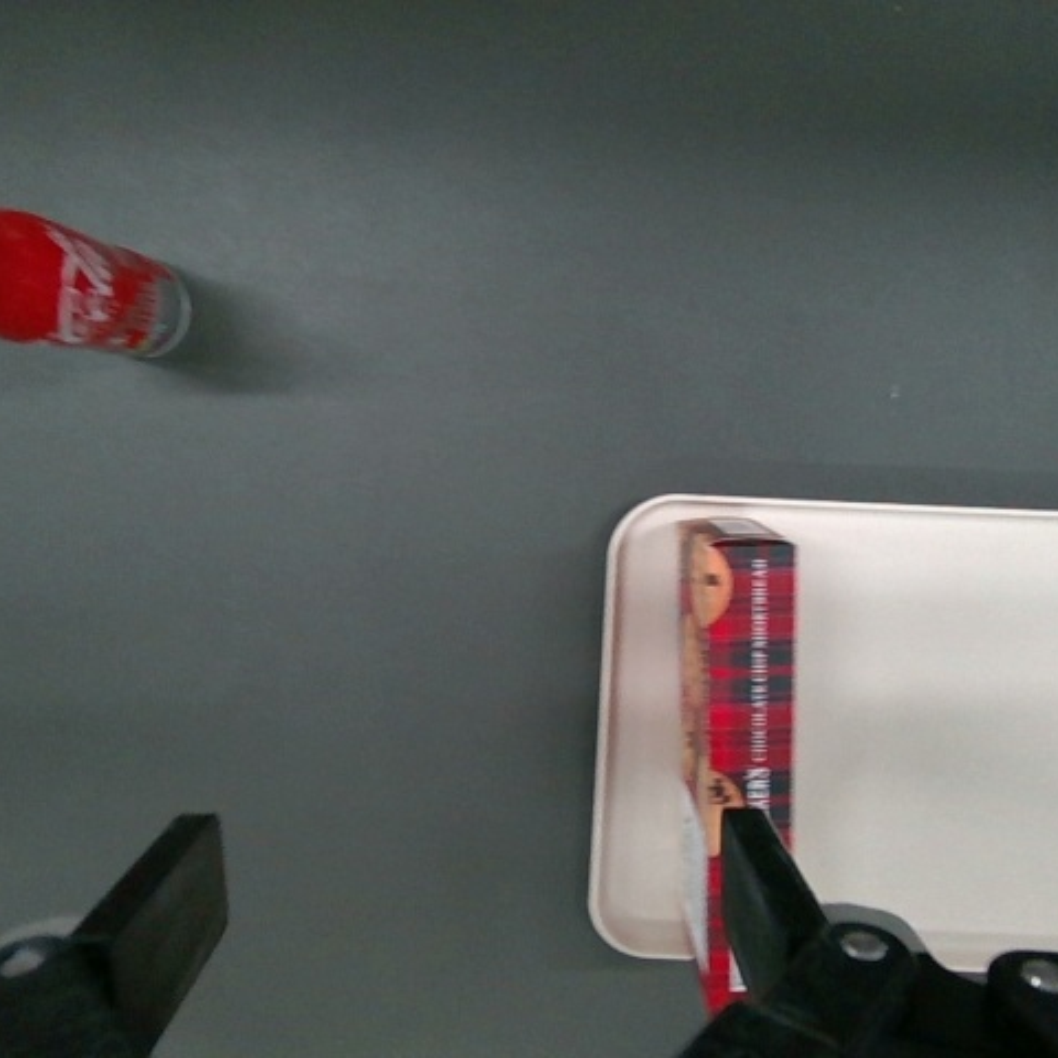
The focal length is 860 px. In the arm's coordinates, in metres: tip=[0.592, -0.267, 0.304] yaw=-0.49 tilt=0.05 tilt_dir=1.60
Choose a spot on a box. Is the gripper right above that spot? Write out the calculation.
Box: pixel (735, 563)
Where the gripper would land: (516, 567)
Offset right in the picture ≈ 0.096 m
Offset up in the picture ≈ 0.017 m
Picture right, in the arm's axes = (cos(yaw), sin(yaw)) = (cos(-0.49), sin(-0.49)) = (0.882, -0.471)
Picture up, in the arm's axes = (-sin(yaw), cos(yaw)) = (0.471, 0.882)
Move = offset right × picture right + offset up × picture up = 0.096 × (0.882, -0.471) + 0.017 × (0.471, 0.882) = (0.093, -0.030) m
New position = tip + move = (0.592, -0.267) + (0.093, -0.030) = (0.685, -0.297) m
Length of the move = √(0.093² + (-0.030)²) = 0.098 m
Lined up (within 0.02 m)? 0.098 ≥ 0.02, so no
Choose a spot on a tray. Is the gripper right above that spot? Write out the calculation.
Tray: pixel (1015, 671)
Where the gripper would land: (516, 567)
Offset right in the picture ≈ 0.272 m
Offset up in the picture ≈ -0.059 m
Picture right, in the arm's axes = (cos(yaw), sin(yaw)) = (cos(-0.49), sin(-0.49)) = (0.882, -0.471)
Picture up, in the arm's axes = (-sin(yaw), cos(yaw)) = (0.471, 0.882)
Move = offset right × picture right + offset up × picture up = 0.272 × (0.882, -0.471) + (-0.059) × (0.471, 0.882) = (0.212, -0.180) m
New position = tip + move = (0.592, -0.267) + (0.212, -0.180) = (0.804, -0.447) m
Length of the move = √(0.212² + (-0.180)²) = 0.278 m
Lined up (within 0.02 m)? 0.278 ≥ 0.02, so no
